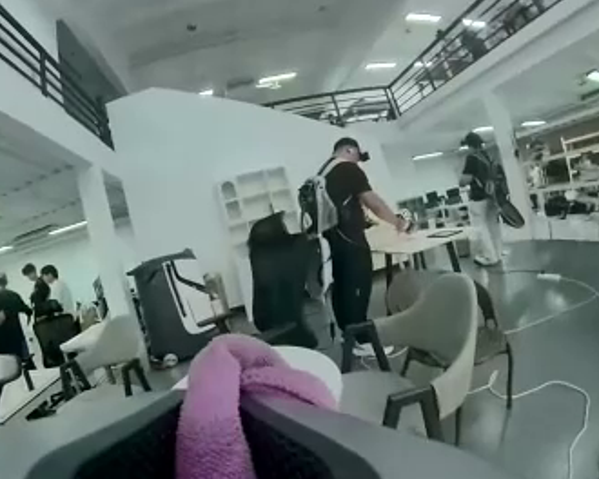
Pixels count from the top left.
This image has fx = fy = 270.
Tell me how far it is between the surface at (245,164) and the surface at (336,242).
255.7 centimetres
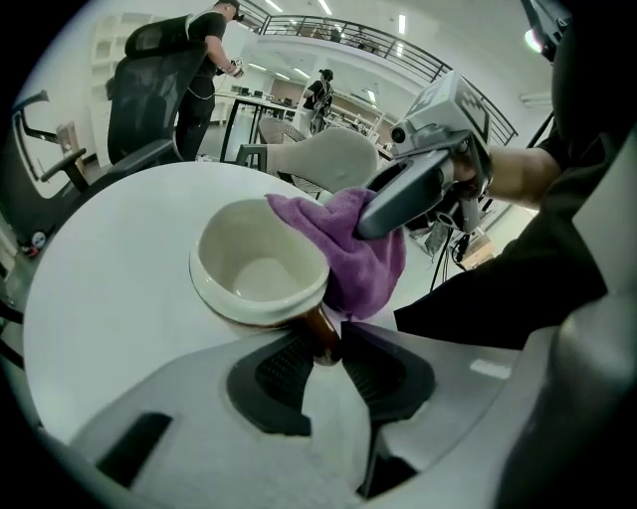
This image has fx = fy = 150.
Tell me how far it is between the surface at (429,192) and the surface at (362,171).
53.6 centimetres
